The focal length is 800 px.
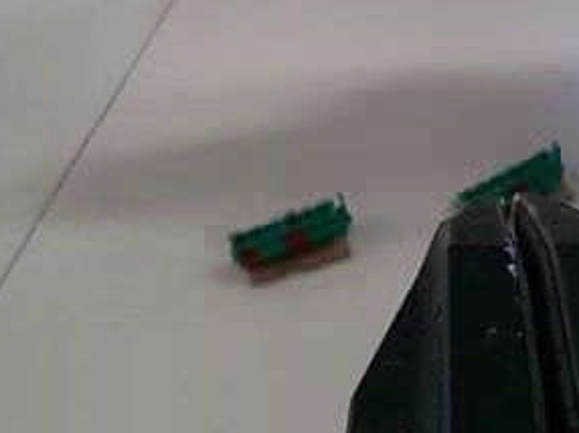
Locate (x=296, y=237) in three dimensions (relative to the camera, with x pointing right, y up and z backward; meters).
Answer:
(0.004, -0.008, -0.324)

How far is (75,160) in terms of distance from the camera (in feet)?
1.358

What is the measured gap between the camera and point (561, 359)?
0.064 meters

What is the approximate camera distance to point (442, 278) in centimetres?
7.4

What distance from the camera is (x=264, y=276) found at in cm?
32.9

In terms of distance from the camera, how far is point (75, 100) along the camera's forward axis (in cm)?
45.1

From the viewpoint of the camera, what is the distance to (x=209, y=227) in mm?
357

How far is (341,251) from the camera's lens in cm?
32.7

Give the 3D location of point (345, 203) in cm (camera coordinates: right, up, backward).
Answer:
(2.3, 0.6, -32.8)

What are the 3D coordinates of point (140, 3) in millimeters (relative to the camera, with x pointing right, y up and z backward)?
(-90, 132, -506)

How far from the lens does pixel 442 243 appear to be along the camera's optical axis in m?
0.078

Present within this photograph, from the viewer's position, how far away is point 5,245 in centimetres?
38.3
